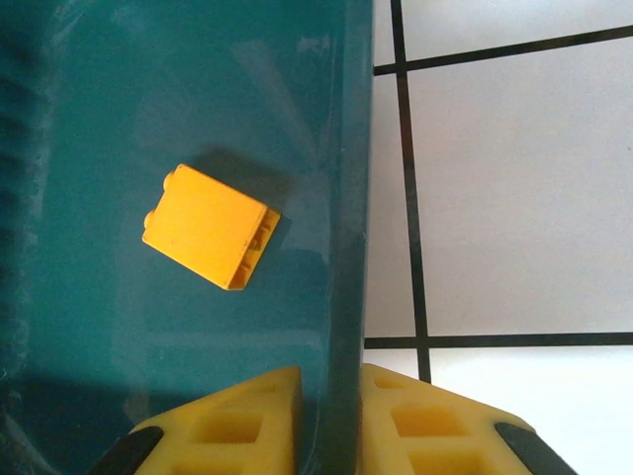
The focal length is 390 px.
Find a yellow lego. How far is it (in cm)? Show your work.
Position in the image: (205, 225)
Edge pixels: (159, 204), (260, 254)
Size in the image = √((260 - 159)² + (254 - 204)²) = 113 px
Actual size ≈ 4.1 cm
Distance from the camera = focal length · actual size / size in the image = 390 · 4.1 / 113 = 14.2 cm
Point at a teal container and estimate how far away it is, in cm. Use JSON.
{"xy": [249, 91], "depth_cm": 15.3}
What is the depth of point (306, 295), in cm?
13.8
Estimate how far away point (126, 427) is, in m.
0.149
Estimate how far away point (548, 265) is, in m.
0.126
